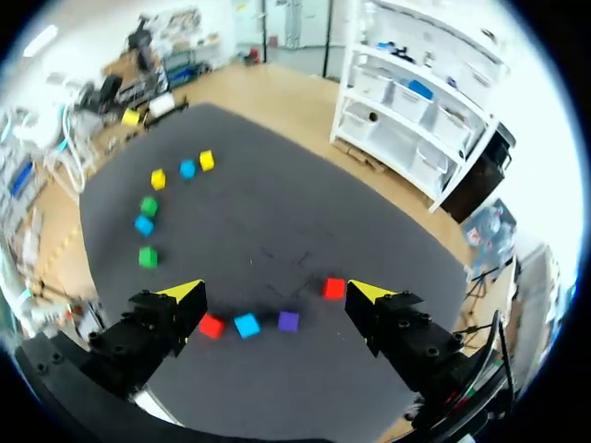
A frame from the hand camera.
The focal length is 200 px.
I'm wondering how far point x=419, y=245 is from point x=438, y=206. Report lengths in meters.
Around 1.282 m.

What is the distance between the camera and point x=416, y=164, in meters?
Looks like 1.195 m.

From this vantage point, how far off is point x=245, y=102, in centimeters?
202.3 cm.

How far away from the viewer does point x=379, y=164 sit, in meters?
The depth is 1.488 m.

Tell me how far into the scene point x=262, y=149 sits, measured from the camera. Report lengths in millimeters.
About 522 mm.

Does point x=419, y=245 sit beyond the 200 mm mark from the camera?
yes

